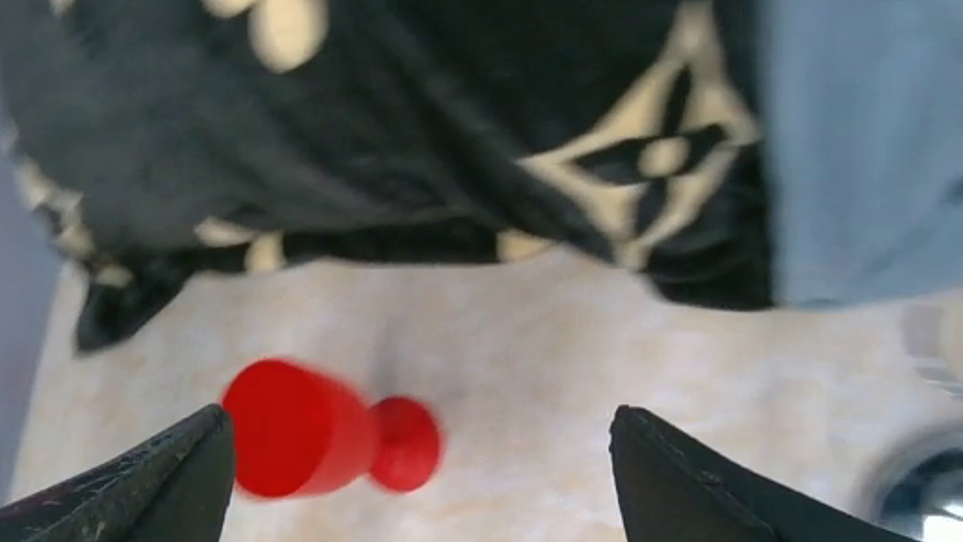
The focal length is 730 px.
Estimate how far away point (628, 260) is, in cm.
45.8
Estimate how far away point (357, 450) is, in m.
0.441
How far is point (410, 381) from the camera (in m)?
0.575
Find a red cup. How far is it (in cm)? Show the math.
Pixel: (310, 435)
Opposite edges: (328, 378), (335, 489)
Apparent size = √((335 − 328)² + (489 − 378)²) = 111 px
Real size ≈ 6.8 cm
Distance from the camera = focal length × real size / apparent size = 730 × 6.8 / 111 = 44.7 cm
